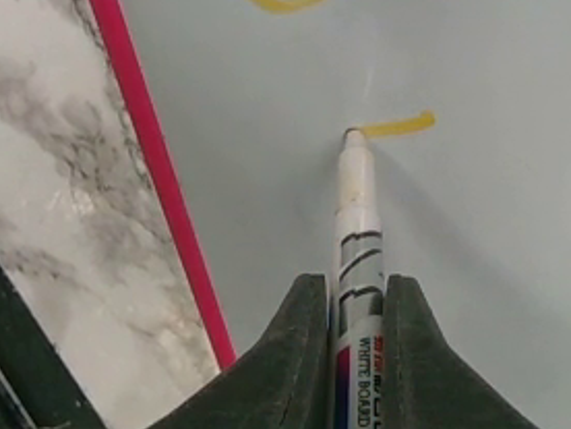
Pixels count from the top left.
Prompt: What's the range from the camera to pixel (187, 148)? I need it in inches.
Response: About 7.4 in.

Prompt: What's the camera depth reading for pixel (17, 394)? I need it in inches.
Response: About 14.0 in.

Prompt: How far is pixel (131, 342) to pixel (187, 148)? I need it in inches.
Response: About 6.9 in.

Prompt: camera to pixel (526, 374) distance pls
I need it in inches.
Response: About 9.2 in.

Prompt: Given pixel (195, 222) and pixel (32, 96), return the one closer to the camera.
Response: Pixel (195, 222).

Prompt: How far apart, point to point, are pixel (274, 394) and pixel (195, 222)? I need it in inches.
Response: About 4.5 in.

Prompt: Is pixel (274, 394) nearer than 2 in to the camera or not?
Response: No.

